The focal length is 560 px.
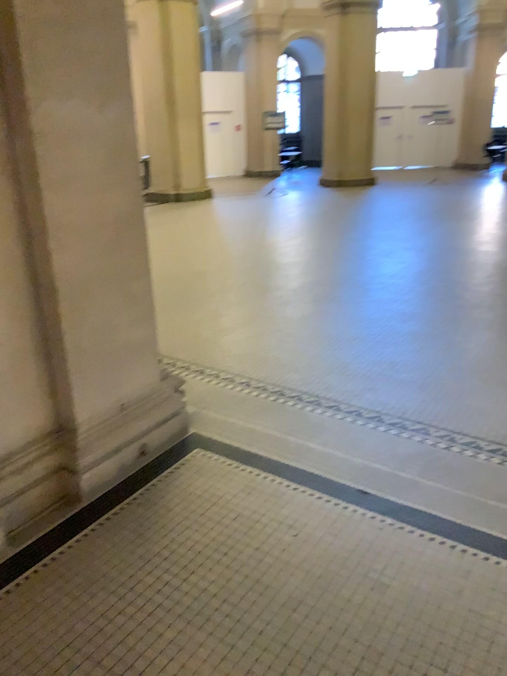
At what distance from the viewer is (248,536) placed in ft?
7.36

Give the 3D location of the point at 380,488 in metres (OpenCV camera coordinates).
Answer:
(0.58, 0.71, 2.53)

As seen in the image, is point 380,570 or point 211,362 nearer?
point 380,570

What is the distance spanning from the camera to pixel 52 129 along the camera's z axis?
2158 millimetres

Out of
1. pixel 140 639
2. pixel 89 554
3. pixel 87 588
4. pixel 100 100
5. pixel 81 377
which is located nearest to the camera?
pixel 140 639

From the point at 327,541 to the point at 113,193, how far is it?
5.64 ft

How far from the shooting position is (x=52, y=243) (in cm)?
224

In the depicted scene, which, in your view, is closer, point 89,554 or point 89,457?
point 89,554

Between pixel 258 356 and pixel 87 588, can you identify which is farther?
pixel 258 356

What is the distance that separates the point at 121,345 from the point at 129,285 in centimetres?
29

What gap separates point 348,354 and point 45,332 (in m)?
2.28

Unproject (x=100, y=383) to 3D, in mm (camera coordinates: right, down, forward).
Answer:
(-702, 241, 2590)

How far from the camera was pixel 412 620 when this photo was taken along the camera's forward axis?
1840 mm

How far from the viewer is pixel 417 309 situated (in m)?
4.84

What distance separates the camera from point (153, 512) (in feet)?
7.88

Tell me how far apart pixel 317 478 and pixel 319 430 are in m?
0.45

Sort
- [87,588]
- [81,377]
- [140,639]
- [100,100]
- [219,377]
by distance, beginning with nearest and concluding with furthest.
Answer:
1. [140,639]
2. [87,588]
3. [100,100]
4. [81,377]
5. [219,377]

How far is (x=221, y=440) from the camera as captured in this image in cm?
297

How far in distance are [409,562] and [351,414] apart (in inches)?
46.5

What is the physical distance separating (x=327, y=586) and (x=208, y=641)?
0.46 meters

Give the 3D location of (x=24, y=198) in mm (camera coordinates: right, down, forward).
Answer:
(-884, -512, 2170)

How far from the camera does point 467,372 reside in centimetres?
366

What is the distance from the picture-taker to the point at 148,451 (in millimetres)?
2762
